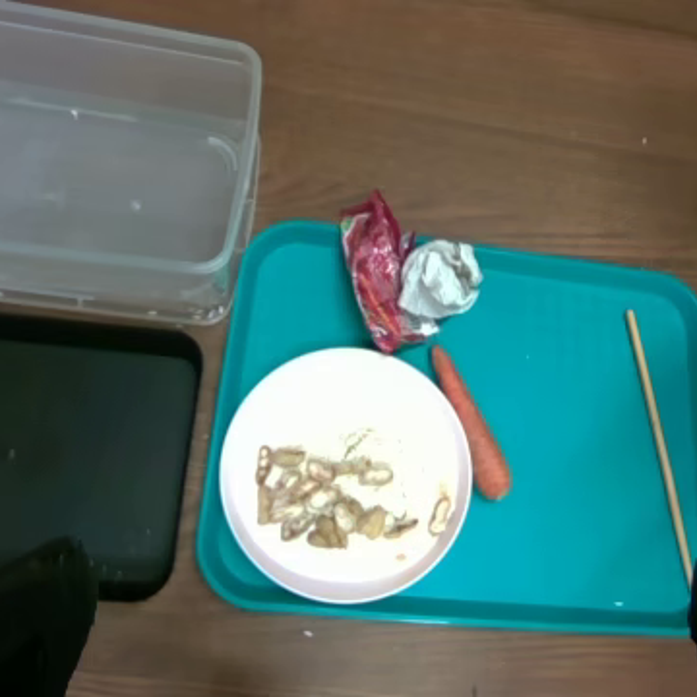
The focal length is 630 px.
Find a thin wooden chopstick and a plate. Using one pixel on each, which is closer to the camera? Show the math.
Thin wooden chopstick: at (632, 320), depth ≈ 56.2 cm
Plate: at (347, 405), depth ≈ 49.1 cm
Depths: 49.1 < 56.2
Closer to the camera: plate
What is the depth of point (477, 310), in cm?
54.2
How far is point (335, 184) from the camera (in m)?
0.56
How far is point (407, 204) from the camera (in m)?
0.57
